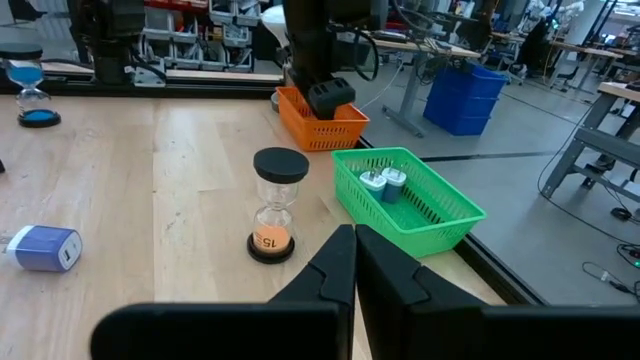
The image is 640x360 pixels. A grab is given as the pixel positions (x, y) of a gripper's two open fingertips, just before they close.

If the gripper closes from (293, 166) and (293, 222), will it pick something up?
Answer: Yes

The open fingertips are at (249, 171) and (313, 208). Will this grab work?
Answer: Yes

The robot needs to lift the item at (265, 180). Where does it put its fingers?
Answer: [[240, 185], [316, 193]]

